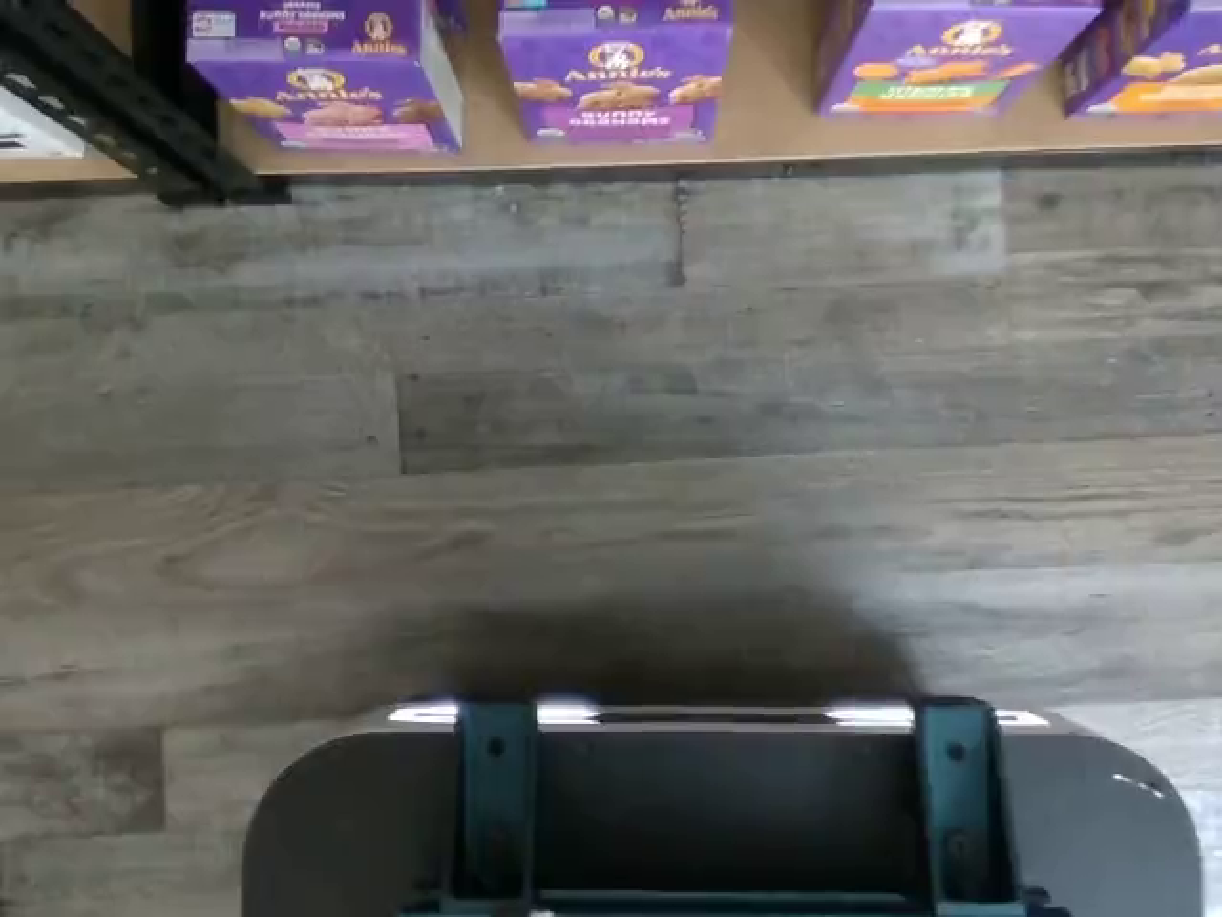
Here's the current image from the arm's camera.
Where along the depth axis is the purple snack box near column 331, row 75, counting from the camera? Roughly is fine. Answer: 70 centimetres
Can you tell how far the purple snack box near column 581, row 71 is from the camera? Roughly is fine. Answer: 73 centimetres
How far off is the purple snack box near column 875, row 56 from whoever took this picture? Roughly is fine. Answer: 76 centimetres
